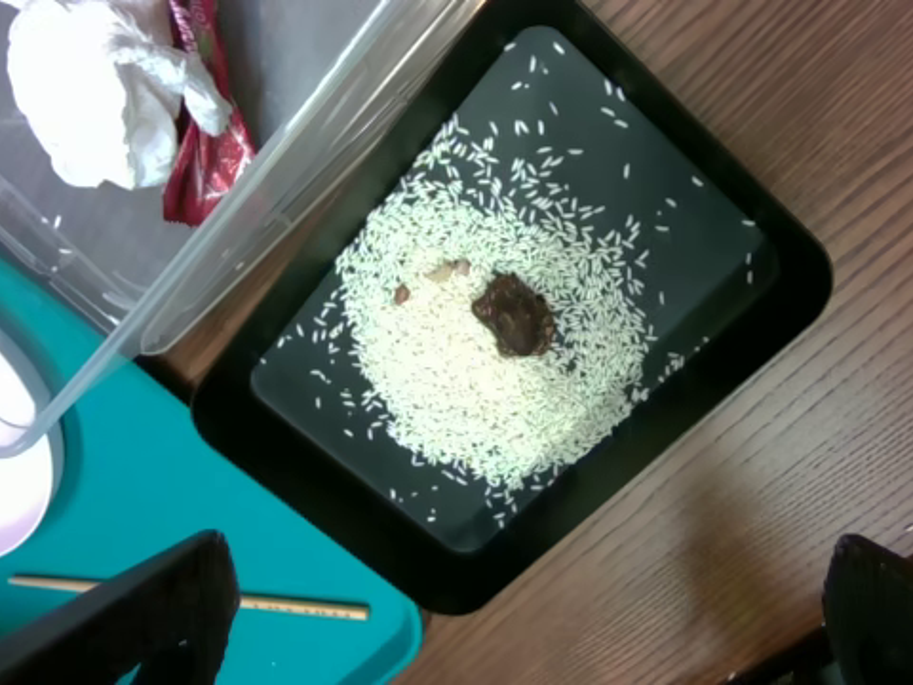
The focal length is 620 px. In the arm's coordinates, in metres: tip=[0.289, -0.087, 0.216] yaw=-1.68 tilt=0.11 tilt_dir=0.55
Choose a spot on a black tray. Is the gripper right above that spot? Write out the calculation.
Black tray: pixel (449, 560)
Spot straight below the gripper: (559, 259)
Offset right in the picture ≈ -0.062 m
Offset up in the picture ≈ -0.182 m
Picture right, in the arm's axes = (cos(yaw), sin(yaw)) = (cos(-1.68), sin(-1.68)) = (-0.109, -0.994)
Picture up, in the arm's axes = (-sin(yaw), cos(yaw)) = (0.994, -0.109)
Move = offset right · picture right + offset up · picture up = -0.062 · (-0.109, -0.994) + (-0.182) · (0.994, -0.109) = (-0.174, 0.081) m
Goal = tip + move = (0.289, -0.087) + (-0.174, 0.081) = (0.115, -0.006) m
Length of the move = √((-0.174)² + 0.081²) = 0.192 m
Lined up (within 0.02 m)? 0.192 ≥ 0.02, so no
